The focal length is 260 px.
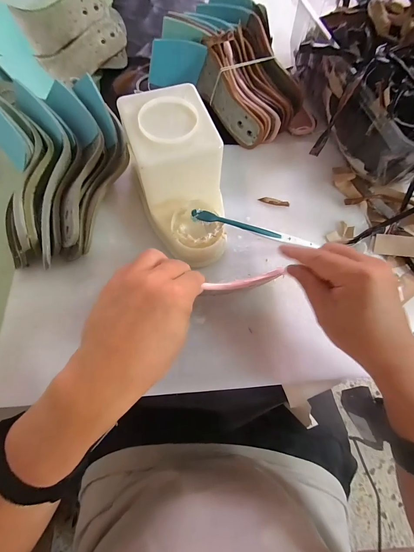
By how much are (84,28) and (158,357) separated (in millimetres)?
569

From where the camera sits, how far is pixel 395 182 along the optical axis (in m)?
0.41

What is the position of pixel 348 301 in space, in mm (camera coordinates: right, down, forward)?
(125, 22, 226)

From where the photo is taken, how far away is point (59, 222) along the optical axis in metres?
0.33

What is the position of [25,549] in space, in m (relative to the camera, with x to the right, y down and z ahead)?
(-0.167, 0.250, 0.236)

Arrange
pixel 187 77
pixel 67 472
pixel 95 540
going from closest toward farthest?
pixel 67 472 < pixel 95 540 < pixel 187 77

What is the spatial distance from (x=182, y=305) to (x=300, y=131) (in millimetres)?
400

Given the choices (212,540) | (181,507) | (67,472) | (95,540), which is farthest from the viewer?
(95,540)

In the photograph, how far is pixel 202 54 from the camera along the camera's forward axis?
0.40m

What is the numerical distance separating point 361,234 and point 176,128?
0.951ft

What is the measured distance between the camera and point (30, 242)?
0.30 m

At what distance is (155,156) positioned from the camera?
275mm

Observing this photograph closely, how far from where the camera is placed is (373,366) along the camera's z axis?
229 millimetres

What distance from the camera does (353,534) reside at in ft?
2.71

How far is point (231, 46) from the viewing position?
0.40 meters

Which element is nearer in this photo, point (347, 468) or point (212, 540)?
point (212, 540)

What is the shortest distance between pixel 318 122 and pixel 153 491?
624mm

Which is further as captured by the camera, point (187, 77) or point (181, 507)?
point (187, 77)

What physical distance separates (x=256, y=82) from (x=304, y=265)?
1.112 feet

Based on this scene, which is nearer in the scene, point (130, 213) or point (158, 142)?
point (158, 142)

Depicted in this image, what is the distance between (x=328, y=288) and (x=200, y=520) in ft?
0.92

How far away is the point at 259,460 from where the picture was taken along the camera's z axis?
0.38 metres

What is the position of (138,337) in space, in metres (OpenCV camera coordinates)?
(-0.052, 0.046, 0.195)
